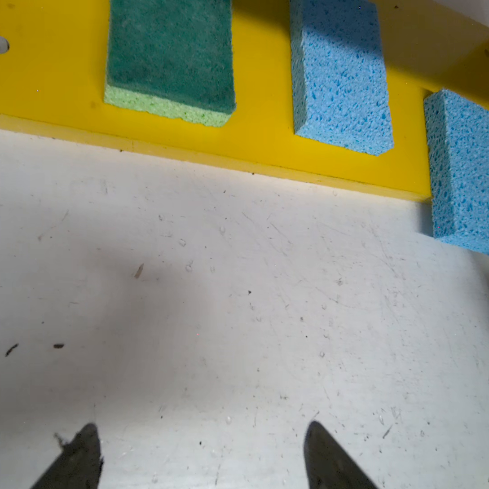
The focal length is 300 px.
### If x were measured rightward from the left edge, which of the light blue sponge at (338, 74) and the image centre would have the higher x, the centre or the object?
The object.

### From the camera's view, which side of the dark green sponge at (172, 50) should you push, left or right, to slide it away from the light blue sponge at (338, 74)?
Right.

